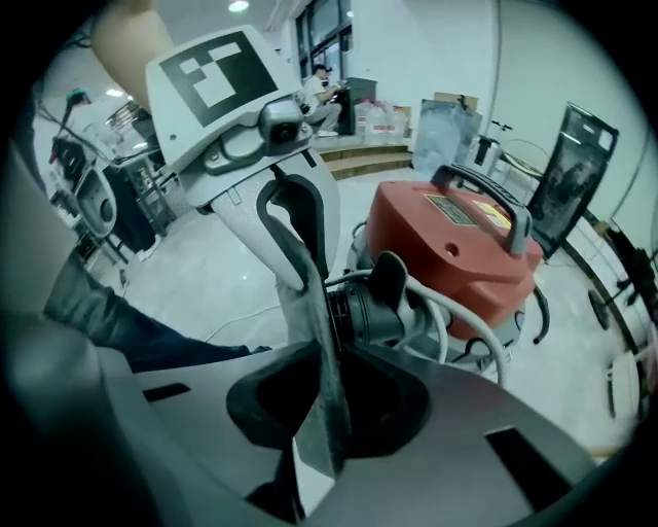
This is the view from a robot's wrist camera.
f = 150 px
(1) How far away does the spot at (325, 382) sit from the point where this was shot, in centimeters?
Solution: 9.0 cm
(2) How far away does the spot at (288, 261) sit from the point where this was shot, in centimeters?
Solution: 11.9 cm
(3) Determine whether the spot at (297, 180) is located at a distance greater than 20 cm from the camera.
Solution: no
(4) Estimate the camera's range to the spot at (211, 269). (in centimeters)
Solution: 70.5 cm
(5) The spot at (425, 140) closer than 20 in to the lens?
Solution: no
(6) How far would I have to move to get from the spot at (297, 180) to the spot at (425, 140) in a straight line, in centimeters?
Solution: 206.1 cm
